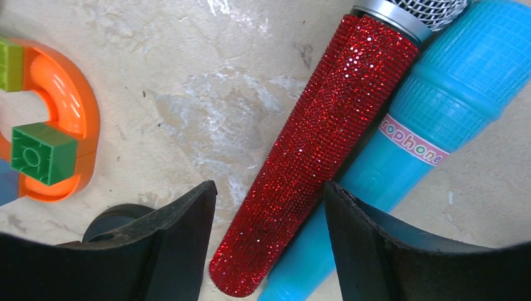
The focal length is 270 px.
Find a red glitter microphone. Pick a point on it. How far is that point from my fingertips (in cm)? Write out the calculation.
Where the fingertips would meet: pixel (267, 202), depth: about 14.8 cm
Red glitter microphone: pixel (325, 138), depth: about 13.6 cm
Ahead = object depth - fingertip depth = 13.6 - 14.8 = -1.2 cm
Right of the fingertips: about 2.9 cm
Down from the fingertips: about -3.4 cm
Straight-line distance = sqrt(ahead^2 + right^2 + down^2) = sqrt((-1.2)^2 + 2.9^2 + (-3.4)^2) = 4.6 cm
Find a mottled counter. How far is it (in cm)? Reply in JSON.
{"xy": [206, 94], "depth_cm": 18.2}
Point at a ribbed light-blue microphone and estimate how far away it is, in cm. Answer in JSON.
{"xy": [438, 106], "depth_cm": 11.9}
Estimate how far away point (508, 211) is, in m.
0.164
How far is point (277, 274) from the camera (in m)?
0.183
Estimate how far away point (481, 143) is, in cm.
15.6
